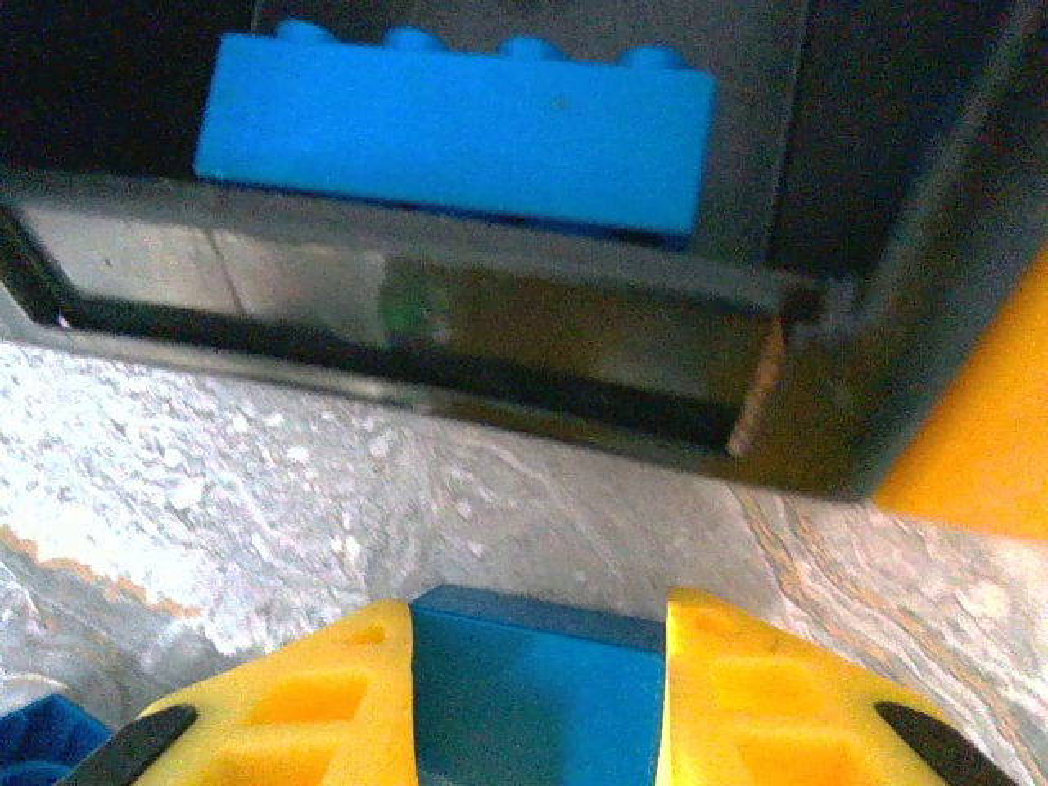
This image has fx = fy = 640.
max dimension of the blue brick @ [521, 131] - 0.063 metres.
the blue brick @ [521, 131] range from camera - 0.076 metres.
